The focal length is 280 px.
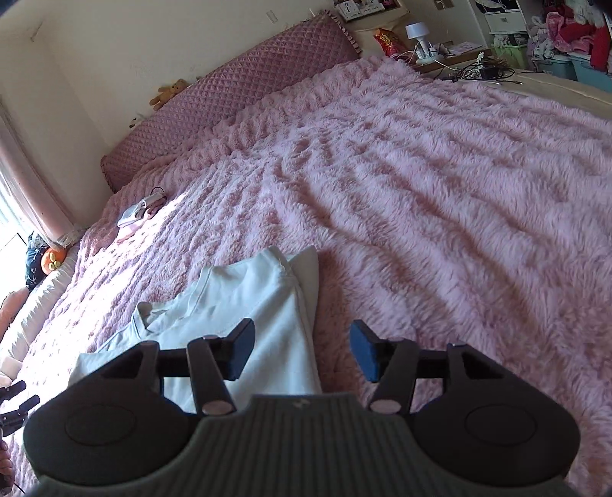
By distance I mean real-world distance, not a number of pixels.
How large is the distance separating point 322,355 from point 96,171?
240.3 centimetres

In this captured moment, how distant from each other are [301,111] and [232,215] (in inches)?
34.42

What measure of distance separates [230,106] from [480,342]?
1.872 metres

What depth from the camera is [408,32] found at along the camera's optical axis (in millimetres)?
896

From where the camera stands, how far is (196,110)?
5.388 ft

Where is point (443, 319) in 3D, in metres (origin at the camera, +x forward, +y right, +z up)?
(0.190, 0.104, -0.046)

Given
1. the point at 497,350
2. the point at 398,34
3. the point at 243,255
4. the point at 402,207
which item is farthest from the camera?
the point at 398,34

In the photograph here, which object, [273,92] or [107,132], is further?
[107,132]

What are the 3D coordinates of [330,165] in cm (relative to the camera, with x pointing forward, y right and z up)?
(54.5, 5.5, 18.3)

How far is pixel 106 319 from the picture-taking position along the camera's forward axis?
549mm

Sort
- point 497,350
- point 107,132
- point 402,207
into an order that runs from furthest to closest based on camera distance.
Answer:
point 107,132, point 402,207, point 497,350

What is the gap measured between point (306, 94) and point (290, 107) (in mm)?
107

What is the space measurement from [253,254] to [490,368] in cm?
36.0

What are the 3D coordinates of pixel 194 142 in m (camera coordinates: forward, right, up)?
(1.653, -0.696, 0.747)

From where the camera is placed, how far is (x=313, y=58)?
1429 millimetres

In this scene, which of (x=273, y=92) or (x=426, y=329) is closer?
(x=426, y=329)

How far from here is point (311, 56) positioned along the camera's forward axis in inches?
56.16

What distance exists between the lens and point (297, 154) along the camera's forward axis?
70.2 centimetres

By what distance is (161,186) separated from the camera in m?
1.478

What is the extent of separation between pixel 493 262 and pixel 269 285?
0.221 meters

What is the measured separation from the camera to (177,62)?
163.0cm

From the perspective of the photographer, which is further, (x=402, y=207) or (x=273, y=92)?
(x=273, y=92)

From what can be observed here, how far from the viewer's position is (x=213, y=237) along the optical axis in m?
0.563
